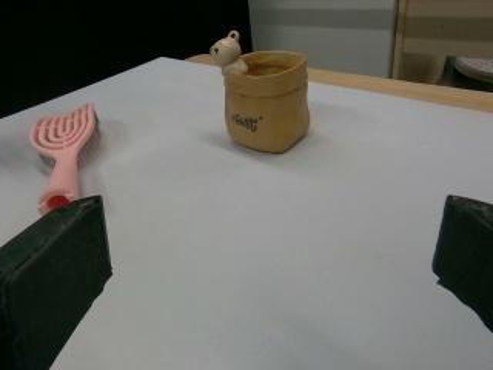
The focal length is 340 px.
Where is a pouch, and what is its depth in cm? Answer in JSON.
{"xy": [267, 99], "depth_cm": 28.9}
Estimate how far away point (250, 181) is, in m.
0.293
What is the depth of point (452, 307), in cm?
17.4
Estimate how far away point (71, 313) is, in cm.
7.5
